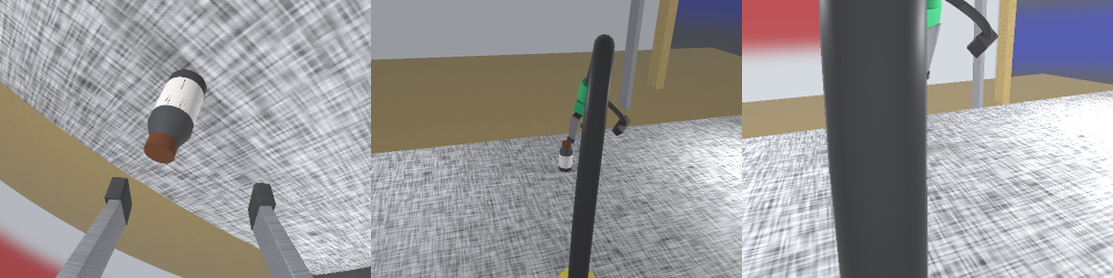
Q1. What distance is the bottle @ <174, 115> from the camera at? Tell me briefly.
A1. The distance from the camera to the bottle @ <174, 115> is 243mm.

Q2. Please tell me the depth of point <348, 125> as seen from the camera. Tell me briefly.
A2. Point <348, 125> sits 280mm from the camera.

Q3. Using depth, how far is the bottle @ <174, 115> from point <348, 125>? Tell me briefly.
A3. Straight-line distance, the bottle @ <174, 115> to point <348, 125>: 211mm.

